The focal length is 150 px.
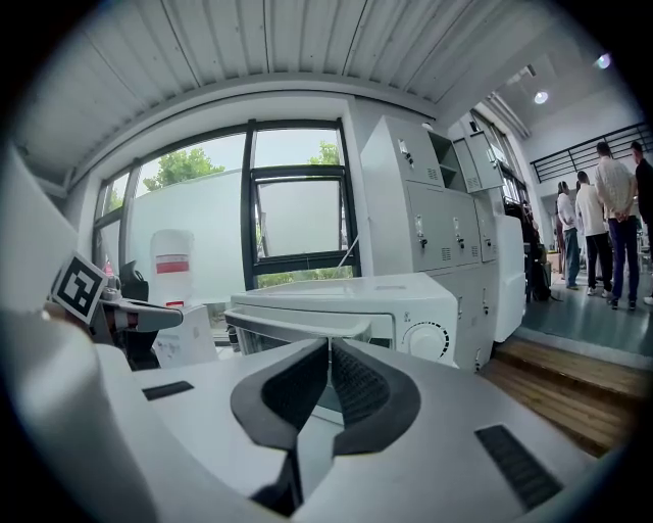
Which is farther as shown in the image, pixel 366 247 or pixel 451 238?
pixel 366 247

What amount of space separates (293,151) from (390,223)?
1257 millimetres

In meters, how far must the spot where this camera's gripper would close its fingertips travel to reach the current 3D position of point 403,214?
0.742

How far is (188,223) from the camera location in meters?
1.150

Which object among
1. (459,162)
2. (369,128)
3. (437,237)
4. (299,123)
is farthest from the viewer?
(299,123)

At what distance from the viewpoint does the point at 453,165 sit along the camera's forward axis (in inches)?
32.08

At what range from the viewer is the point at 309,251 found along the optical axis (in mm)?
1408

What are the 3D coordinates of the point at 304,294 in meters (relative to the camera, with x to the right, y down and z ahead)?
(-0.041, 0.053, 0.254)

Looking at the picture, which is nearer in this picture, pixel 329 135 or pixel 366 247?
pixel 366 247

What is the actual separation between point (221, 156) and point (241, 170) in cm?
32.2

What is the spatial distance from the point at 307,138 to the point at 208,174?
1082mm

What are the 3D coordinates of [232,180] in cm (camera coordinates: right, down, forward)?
(-91.4, -78.2, 121.4)

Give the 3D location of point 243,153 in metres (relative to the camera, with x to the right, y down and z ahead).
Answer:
(-0.799, -1.022, 1.153)

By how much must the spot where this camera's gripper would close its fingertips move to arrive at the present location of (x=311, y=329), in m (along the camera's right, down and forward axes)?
(-0.014, 0.027, 0.070)

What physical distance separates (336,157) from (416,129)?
35.21 inches

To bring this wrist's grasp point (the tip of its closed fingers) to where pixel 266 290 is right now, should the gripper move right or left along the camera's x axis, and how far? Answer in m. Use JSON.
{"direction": "left", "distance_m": 0.142}

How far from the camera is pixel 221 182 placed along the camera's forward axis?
3.939 ft

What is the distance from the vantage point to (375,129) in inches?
30.23

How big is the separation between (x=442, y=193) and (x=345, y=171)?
0.926m

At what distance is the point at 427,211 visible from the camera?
0.675 m

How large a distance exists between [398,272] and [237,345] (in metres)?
1.368

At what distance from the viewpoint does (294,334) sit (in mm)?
184

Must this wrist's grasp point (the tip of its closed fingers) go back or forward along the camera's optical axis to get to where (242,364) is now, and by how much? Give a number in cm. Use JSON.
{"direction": "back", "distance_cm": 4.1}

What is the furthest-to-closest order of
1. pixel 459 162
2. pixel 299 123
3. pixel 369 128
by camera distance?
pixel 299 123, pixel 369 128, pixel 459 162

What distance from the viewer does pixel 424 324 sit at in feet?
0.492

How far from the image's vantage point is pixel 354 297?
19.7 centimetres

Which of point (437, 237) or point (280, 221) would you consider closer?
point (437, 237)
